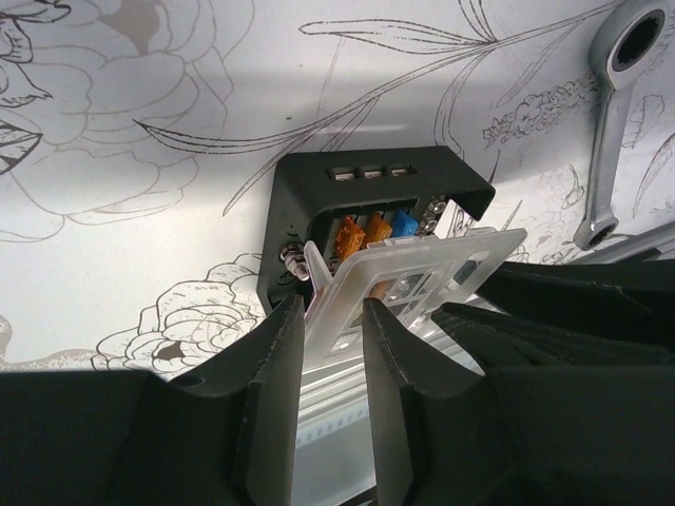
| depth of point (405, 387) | 2.6 in. |
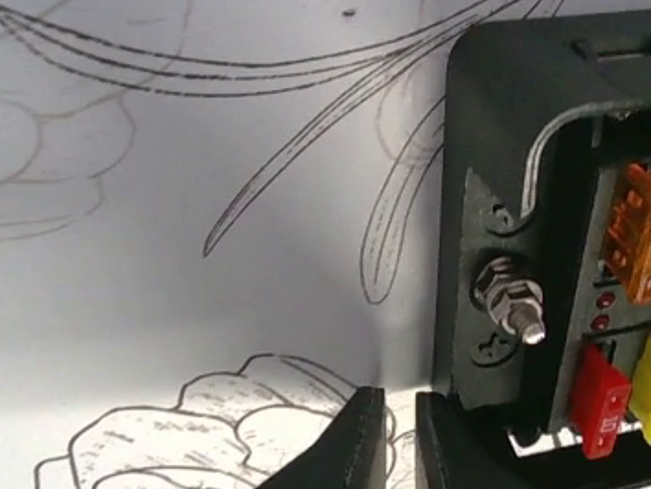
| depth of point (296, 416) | 6.0 in. |
